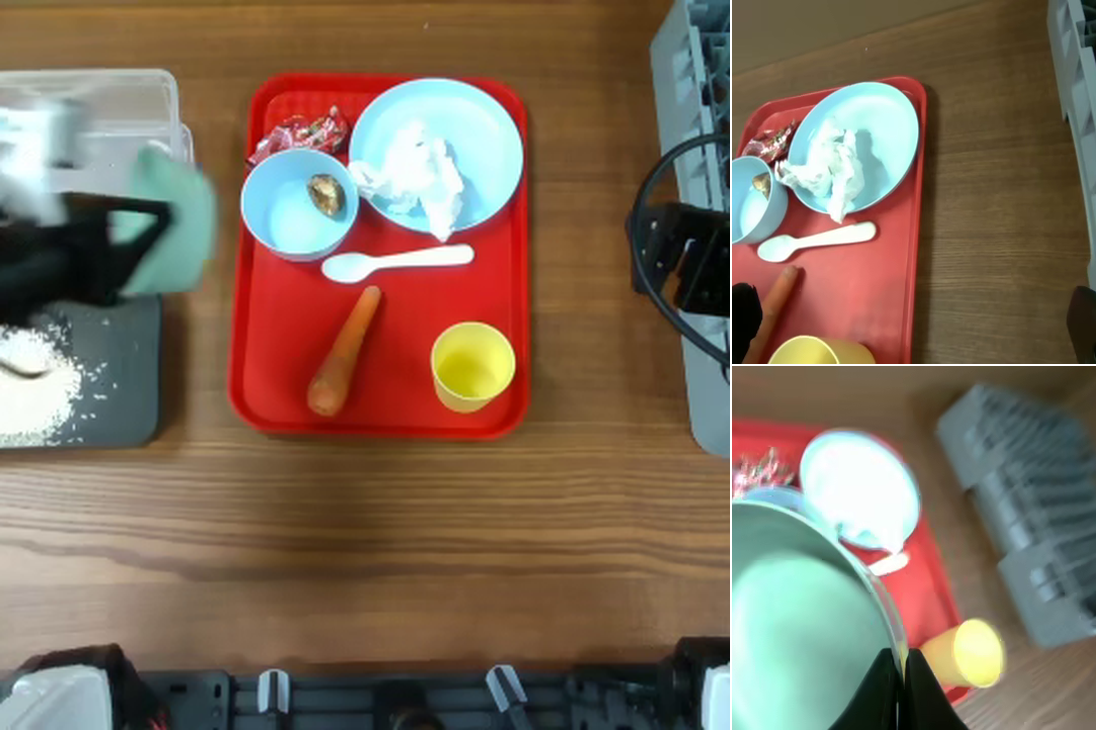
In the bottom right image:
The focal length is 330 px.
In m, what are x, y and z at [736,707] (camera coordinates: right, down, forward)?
(-0.072, 0.065, 0.130)

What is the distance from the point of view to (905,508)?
0.50 m

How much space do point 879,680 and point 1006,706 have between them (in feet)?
1.56

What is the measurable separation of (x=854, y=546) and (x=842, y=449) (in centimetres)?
15.0

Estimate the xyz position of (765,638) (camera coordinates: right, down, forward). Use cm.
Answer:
(-6.2, 3.8, 13.3)

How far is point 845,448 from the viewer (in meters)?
0.48

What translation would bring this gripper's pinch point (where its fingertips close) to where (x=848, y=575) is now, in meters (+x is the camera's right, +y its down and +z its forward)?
(-0.020, -0.024, 0.027)

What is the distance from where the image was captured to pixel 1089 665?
0.64 metres

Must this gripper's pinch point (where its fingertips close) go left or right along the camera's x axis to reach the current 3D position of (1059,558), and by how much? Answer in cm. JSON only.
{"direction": "right", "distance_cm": 23.7}

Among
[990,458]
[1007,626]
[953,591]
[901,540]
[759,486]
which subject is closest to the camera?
[759,486]

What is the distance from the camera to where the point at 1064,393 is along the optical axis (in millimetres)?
879

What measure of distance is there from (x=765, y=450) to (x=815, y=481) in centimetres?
7.2

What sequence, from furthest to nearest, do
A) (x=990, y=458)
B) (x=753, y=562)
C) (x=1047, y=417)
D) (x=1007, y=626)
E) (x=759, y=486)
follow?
(x=1047, y=417) > (x=990, y=458) > (x=1007, y=626) > (x=759, y=486) > (x=753, y=562)

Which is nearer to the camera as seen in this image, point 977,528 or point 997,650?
point 997,650

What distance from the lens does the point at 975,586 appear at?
54.2cm

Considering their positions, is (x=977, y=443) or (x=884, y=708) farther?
(x=977, y=443)

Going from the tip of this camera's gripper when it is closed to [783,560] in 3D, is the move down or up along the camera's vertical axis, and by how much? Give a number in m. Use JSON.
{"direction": "up", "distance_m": 0.029}

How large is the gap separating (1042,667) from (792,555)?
0.55 m

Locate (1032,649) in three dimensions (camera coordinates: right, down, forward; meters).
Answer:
(0.202, 0.173, 0.563)

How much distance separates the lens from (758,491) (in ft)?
1.14

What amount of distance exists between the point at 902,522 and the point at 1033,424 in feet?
1.36

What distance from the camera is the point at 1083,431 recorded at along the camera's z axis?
900 mm

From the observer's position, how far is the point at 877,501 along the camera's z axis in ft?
1.58

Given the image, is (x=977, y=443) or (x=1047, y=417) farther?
(x=1047, y=417)

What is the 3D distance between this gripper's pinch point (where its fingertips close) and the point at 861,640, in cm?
3.2

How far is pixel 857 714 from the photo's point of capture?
2.33 inches

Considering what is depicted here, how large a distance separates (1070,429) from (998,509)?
0.41m
